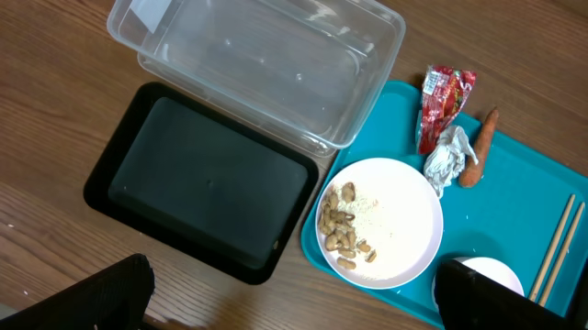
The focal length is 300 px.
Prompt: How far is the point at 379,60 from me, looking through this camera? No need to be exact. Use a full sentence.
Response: In camera coordinates, the point at 379,60 has a depth of 41 cm.

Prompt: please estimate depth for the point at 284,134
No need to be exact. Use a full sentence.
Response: The camera depth at the point at 284,134 is 44 cm.

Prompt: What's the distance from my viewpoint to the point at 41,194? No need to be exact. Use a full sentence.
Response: Seen from the camera, the point at 41,194 lies at a depth of 41 cm.

